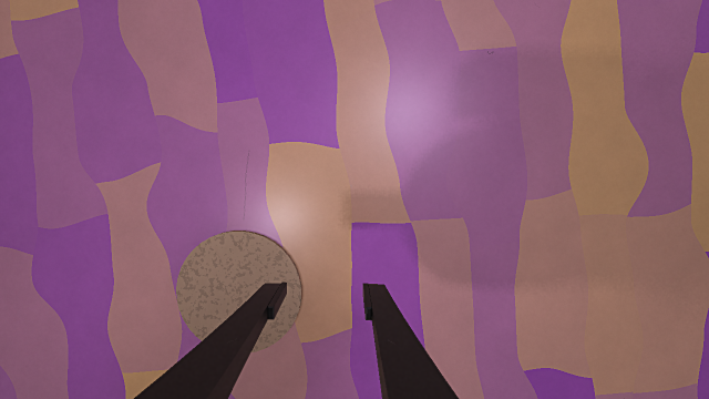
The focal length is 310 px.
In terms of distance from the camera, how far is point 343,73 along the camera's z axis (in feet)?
0.757

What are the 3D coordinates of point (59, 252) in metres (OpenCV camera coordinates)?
(-0.231, 0.041, 0.239)

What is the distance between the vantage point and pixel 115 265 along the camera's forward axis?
23.9 centimetres

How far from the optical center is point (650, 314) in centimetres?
24.2

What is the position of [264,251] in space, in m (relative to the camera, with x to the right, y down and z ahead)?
(-0.069, 0.040, 0.235)

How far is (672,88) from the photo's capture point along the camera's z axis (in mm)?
232

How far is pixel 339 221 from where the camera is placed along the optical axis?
0.779 ft

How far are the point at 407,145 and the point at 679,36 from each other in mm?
219

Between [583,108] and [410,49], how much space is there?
0.139 metres

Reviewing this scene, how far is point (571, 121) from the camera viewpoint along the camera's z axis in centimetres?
23.3

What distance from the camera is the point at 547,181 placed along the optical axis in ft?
0.773

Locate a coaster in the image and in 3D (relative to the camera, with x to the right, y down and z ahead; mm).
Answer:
(233,280), at (-94, 63, 236)

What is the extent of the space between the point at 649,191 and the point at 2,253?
1.657ft

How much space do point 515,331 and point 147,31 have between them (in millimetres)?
365

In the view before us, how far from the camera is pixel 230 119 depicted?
0.233 m
